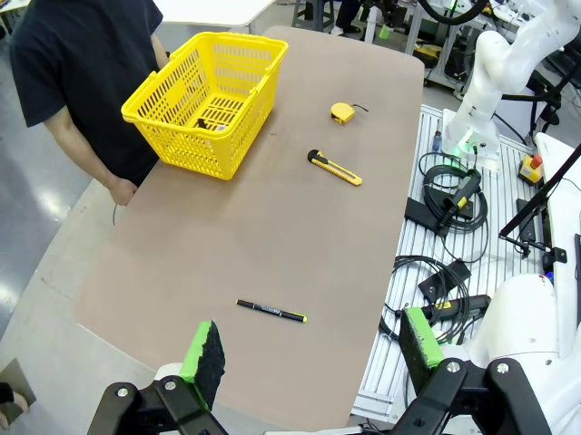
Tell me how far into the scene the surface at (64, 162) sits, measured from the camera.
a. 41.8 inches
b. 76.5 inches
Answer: b.
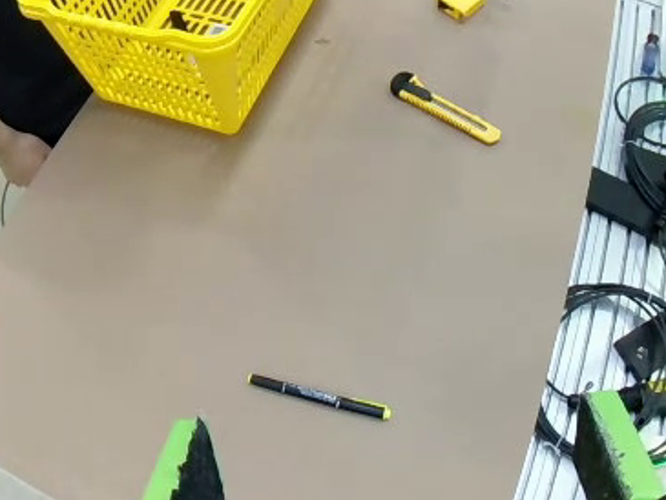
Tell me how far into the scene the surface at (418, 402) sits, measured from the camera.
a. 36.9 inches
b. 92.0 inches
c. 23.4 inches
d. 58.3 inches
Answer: c.
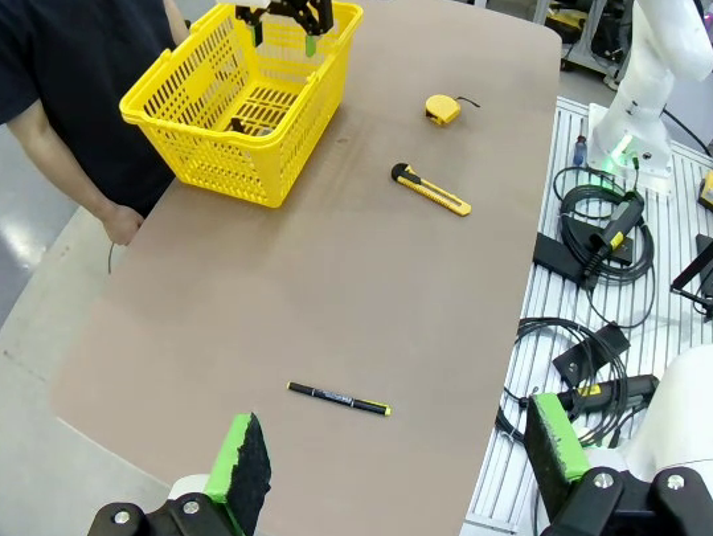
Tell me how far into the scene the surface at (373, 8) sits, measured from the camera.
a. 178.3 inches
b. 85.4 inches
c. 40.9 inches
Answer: c.
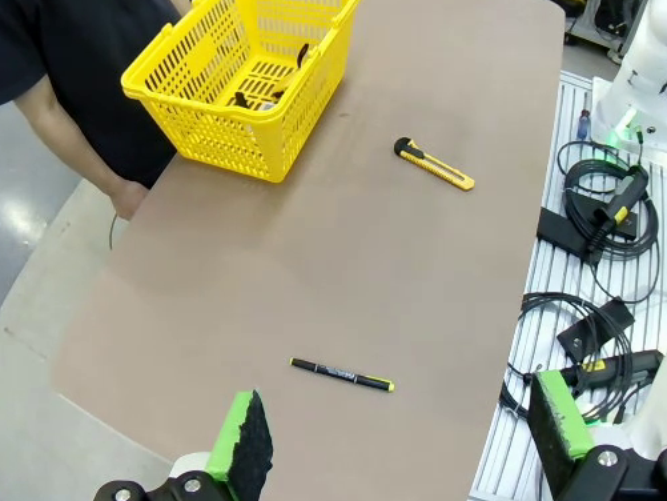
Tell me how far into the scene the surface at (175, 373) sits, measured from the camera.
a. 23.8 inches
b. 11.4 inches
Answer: a.
